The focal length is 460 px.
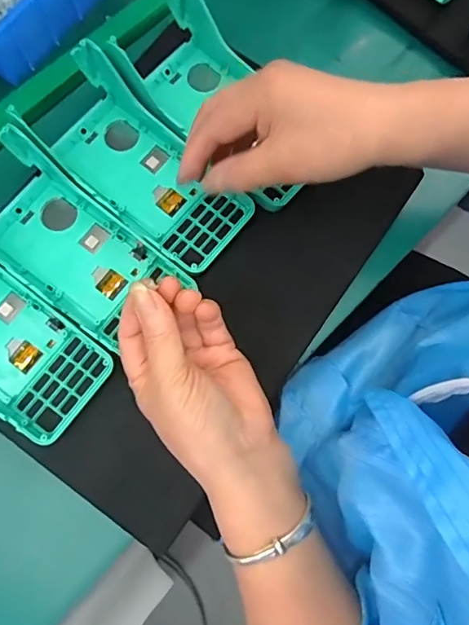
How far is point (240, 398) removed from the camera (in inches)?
10.81

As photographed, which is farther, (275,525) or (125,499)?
(125,499)

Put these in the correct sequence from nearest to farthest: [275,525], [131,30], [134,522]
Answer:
[275,525], [134,522], [131,30]

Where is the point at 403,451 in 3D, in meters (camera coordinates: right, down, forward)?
(0.069, 0.056, 0.188)

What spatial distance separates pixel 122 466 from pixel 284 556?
13.1cm

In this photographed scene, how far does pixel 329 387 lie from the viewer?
1.245 feet

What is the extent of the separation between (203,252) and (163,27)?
207mm

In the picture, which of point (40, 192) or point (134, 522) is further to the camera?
point (40, 192)

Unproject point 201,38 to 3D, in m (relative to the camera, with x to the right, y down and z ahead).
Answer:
(-0.026, -0.220, 0.370)

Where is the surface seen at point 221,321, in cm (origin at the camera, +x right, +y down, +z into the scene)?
(-0.8, 0.6, 29.1)

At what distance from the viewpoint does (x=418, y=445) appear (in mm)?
185

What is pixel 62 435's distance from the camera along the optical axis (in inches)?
12.35

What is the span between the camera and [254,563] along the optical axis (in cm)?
25.5

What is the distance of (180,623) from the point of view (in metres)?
1.066

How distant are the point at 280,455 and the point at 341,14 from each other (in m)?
0.384

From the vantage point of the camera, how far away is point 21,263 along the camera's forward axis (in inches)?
13.31

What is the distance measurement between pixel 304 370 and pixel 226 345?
0.416 ft

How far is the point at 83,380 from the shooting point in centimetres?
32.7

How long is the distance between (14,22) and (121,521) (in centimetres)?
36.1

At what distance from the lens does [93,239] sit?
34.3cm

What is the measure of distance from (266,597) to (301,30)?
1.434 ft

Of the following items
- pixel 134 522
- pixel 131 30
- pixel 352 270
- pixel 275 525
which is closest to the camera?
pixel 275 525

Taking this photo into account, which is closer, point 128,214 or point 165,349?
point 165,349
